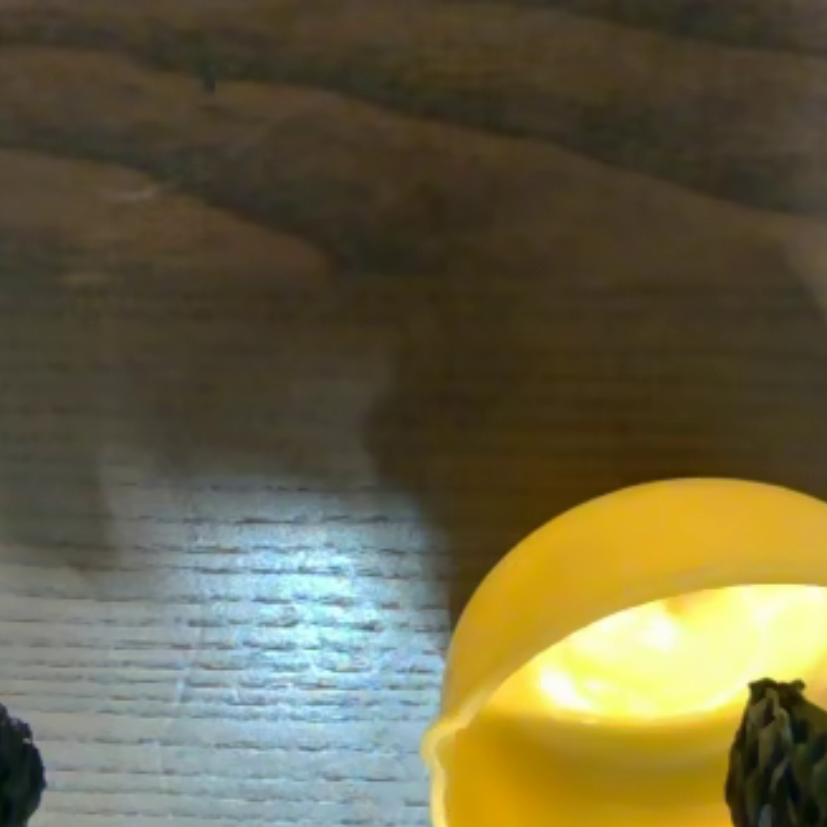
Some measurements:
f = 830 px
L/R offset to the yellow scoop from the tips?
right by 1.5 inches

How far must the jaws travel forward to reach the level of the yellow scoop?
0.9 inches

